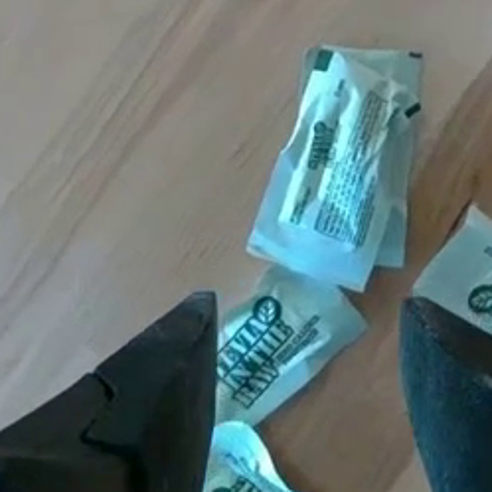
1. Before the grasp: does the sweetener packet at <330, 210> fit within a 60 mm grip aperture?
Yes
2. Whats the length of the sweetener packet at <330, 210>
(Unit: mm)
68 mm
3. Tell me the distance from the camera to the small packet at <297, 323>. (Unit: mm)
186 mm
